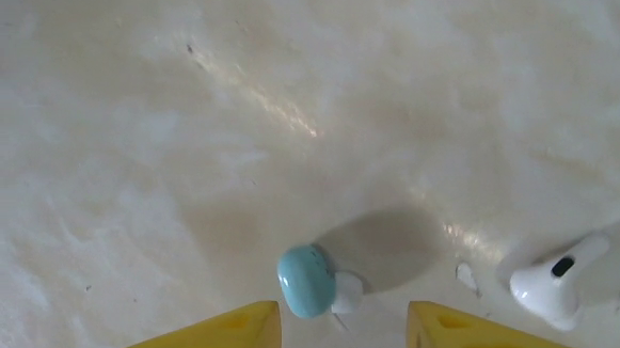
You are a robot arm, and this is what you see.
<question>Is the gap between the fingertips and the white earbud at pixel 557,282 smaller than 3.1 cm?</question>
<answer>No</answer>
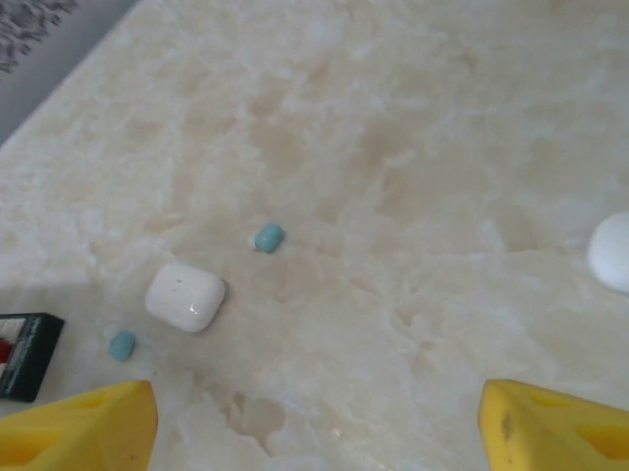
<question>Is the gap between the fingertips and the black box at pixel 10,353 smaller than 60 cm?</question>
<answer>Yes</answer>
